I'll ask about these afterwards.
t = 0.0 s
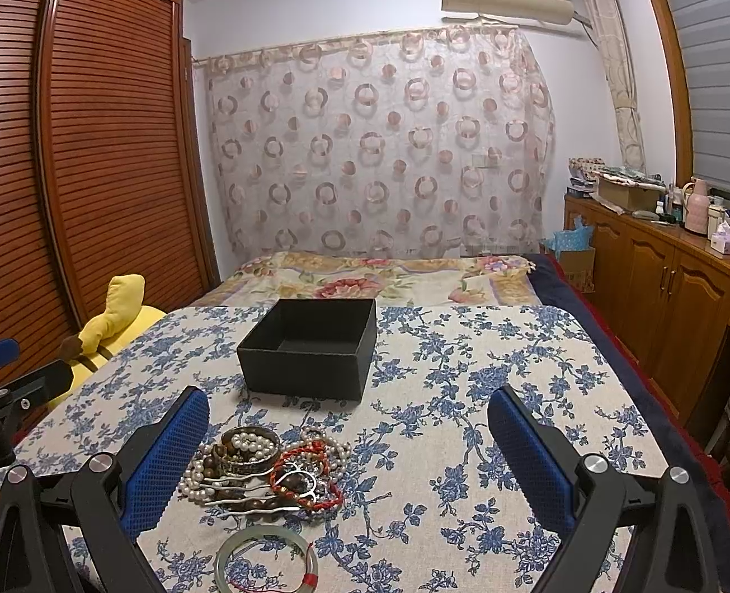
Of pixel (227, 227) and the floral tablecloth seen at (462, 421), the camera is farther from pixel (227, 227).
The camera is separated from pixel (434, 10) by 1.63 m.
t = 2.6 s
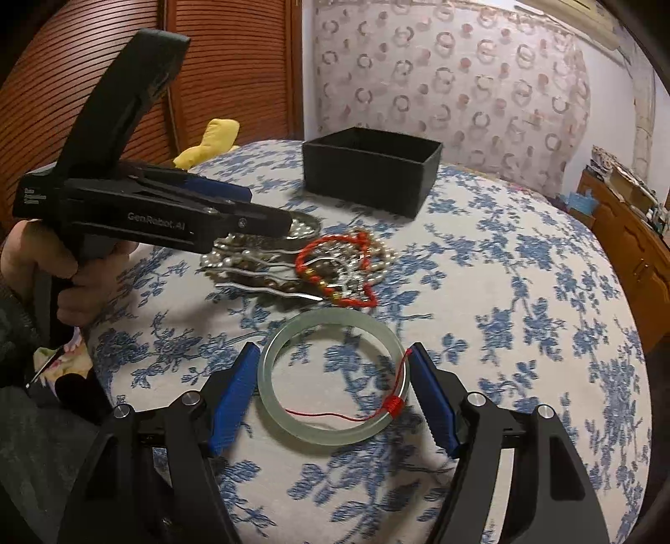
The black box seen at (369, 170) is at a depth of 0.22 m.
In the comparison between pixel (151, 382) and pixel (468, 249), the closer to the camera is pixel (151, 382).
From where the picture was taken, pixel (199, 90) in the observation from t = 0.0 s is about 1.94 m away.
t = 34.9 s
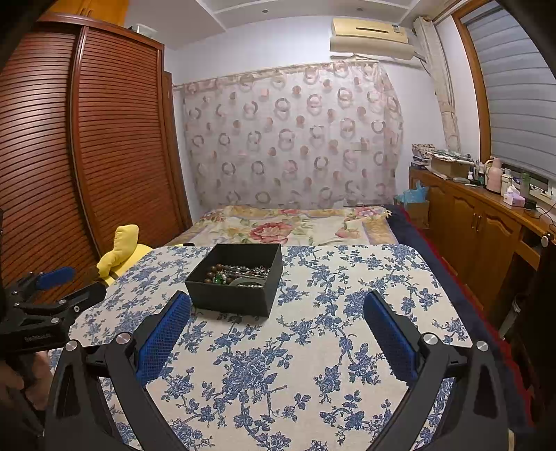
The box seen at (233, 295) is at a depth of 0.29 m.
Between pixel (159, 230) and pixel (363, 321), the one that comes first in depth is pixel (363, 321).
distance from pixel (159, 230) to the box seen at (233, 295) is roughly 1.14 m
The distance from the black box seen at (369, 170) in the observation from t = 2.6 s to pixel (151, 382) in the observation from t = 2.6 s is 0.24 m.
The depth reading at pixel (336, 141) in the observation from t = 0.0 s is 2.05 m.
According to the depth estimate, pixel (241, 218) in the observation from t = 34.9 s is 1.48 m from the camera.
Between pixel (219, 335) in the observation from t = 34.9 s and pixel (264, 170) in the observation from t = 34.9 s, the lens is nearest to pixel (219, 335) in the observation from t = 34.9 s.
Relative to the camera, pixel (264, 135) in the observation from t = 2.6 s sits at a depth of 1.10 m.
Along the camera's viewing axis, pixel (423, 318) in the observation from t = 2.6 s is 0.15 m out.
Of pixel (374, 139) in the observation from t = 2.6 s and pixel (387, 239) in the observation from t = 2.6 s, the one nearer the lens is pixel (387, 239) in the observation from t = 2.6 s.
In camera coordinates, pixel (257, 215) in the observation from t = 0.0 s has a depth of 2.29 m.
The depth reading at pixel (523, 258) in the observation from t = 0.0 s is 1.45 m.
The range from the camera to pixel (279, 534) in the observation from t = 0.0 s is 0.20 m.
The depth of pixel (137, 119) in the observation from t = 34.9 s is 0.91 m.
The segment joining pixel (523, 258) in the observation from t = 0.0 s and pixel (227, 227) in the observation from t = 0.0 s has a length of 1.98 m.
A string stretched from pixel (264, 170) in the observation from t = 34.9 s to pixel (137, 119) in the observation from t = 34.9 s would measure 1.41 m.
